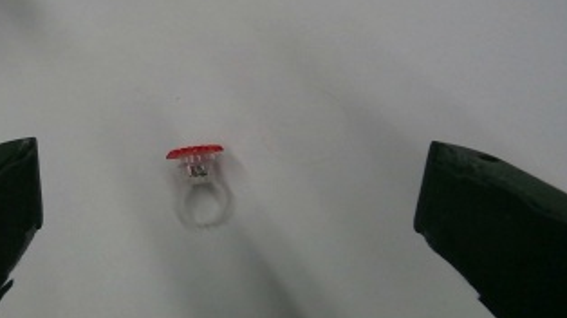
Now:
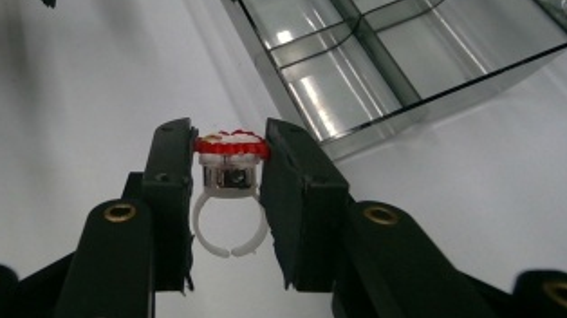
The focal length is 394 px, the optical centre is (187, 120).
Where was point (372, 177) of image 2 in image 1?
out of view
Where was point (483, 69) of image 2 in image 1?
out of view
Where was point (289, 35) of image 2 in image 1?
out of view
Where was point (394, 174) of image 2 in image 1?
out of view
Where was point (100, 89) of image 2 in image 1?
out of view
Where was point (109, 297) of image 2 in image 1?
on the gripper
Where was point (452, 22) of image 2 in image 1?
out of view
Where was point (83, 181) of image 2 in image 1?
[68, 8]
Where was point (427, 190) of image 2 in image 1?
out of view
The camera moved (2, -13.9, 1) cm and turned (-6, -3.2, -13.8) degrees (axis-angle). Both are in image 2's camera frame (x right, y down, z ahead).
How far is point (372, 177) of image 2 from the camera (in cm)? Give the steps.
Match in image 1: out of view, so can't triangulate
Depth by eye ≈ 20.0 cm
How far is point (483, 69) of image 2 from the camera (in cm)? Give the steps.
Match in image 1: out of view, so can't triangulate
Depth by eye ≈ 21.1 cm
